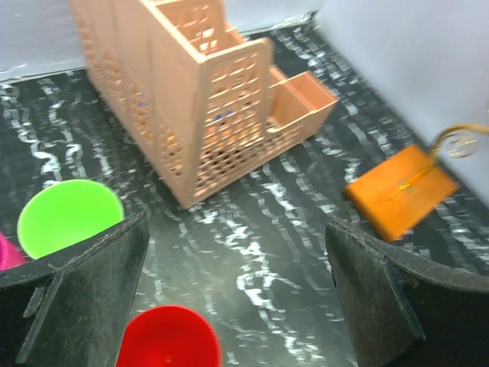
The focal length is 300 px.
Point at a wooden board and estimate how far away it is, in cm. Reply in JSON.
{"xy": [393, 209], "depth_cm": 51.9}
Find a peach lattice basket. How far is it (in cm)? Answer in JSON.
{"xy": [199, 93], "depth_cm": 26.6}
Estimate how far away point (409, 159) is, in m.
0.590
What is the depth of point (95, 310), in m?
0.095
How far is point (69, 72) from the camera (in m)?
0.557
